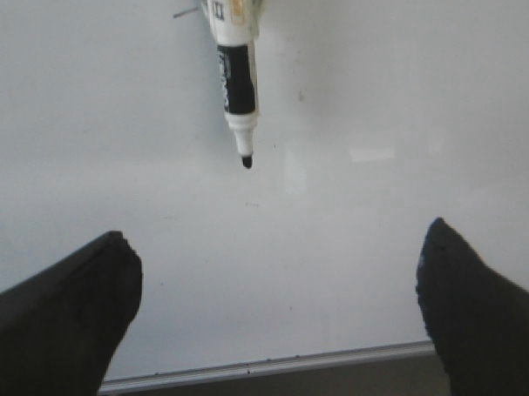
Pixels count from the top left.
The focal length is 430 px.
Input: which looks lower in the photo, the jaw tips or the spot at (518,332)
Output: the spot at (518,332)
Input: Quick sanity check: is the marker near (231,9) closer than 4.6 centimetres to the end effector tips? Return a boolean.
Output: false
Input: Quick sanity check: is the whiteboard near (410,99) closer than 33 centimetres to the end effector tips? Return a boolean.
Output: true
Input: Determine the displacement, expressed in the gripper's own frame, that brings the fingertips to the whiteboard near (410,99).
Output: 6.5 centimetres right; 3.0 centimetres up; 10.9 centimetres forward
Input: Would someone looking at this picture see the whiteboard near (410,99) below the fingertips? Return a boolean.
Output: false
